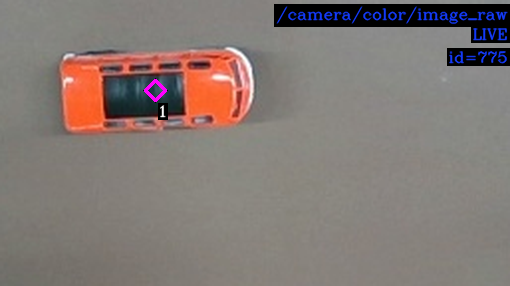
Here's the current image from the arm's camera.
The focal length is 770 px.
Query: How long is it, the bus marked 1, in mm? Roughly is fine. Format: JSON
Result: {"result_mm": 121}
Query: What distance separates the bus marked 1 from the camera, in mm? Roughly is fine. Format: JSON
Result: {"result_mm": 479}
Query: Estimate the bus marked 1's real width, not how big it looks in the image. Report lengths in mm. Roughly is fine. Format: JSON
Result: {"result_mm": 49}
